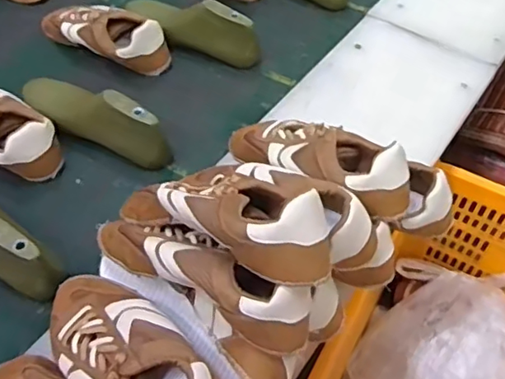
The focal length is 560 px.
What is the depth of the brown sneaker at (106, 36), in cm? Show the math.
Opposite edges: (46, 14), (171, 61)
Physical size across the view ~ 22.2 cm
Apparent size = sqrt((171 - 46)**2 + (61 - 14)**2) = 134 px
Depth = focal length * physical size / apparent size = 560 * 22.2 / 134 = 92.8 cm
